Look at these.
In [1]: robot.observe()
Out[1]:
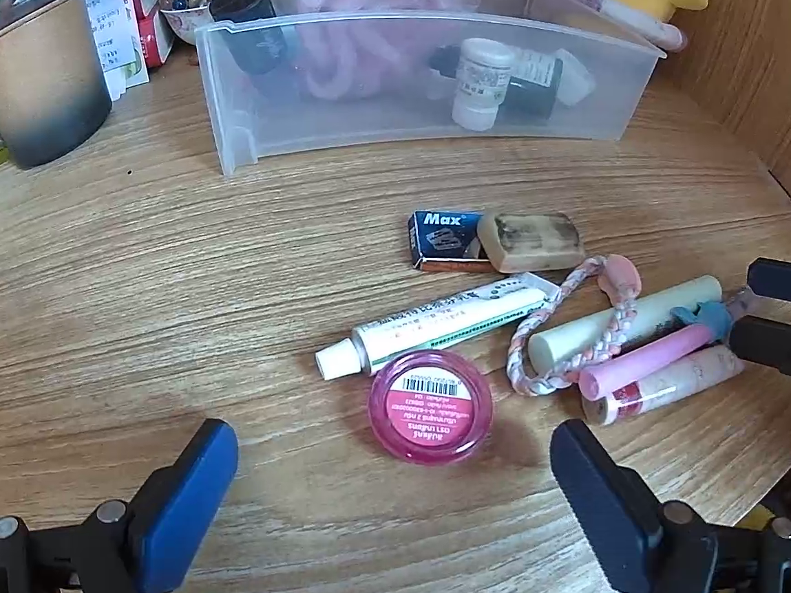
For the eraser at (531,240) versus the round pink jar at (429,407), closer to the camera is the round pink jar.
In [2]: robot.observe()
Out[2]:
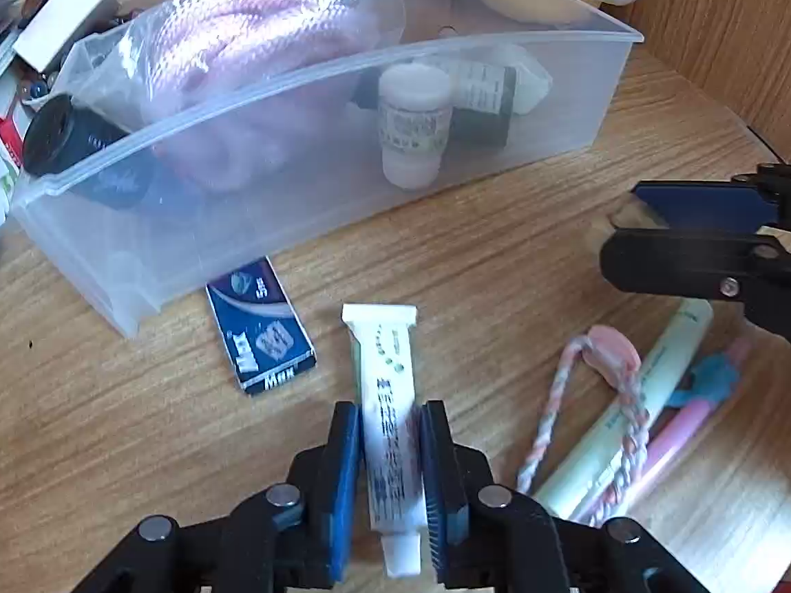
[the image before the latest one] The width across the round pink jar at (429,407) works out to 36 mm.
